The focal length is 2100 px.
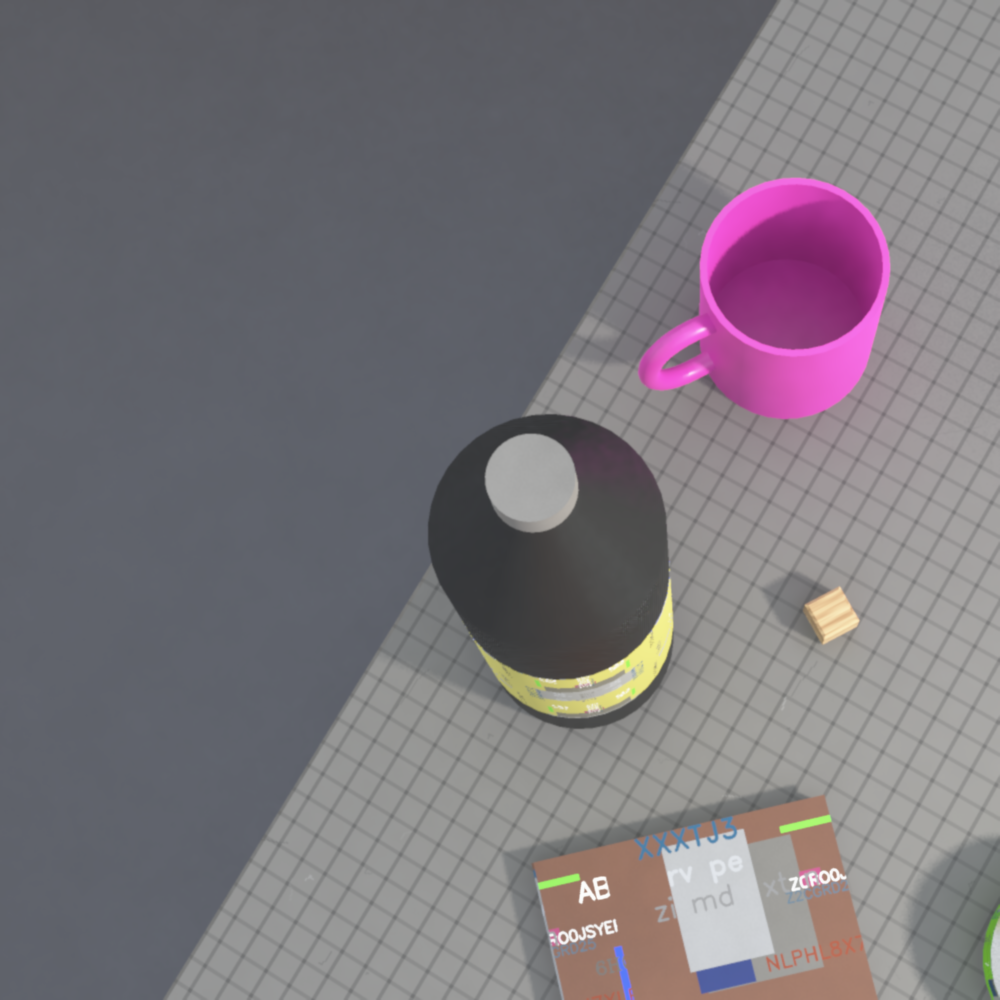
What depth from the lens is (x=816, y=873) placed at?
0.949 m

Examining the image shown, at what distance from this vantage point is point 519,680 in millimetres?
864

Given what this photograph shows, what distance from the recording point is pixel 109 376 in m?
1.950

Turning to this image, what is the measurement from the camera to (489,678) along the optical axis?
995 mm

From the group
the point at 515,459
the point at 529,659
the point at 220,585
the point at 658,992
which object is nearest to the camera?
the point at 515,459

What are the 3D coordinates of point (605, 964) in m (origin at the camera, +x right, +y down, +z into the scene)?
(0.048, 0.209, 0.948)

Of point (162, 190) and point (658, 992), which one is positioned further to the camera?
point (162, 190)

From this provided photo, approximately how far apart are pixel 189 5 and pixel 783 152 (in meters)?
1.125

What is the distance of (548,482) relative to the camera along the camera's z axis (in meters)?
0.693

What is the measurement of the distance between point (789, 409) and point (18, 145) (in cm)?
121.8

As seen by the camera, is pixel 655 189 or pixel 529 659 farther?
pixel 655 189

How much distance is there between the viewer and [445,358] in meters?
1.925

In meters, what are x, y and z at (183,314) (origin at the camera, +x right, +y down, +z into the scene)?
(-0.295, -0.173, 1.958)

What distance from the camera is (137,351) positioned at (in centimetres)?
195.4

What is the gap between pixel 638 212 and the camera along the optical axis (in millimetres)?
1941

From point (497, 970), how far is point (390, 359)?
1031 mm

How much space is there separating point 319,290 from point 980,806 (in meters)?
1.115
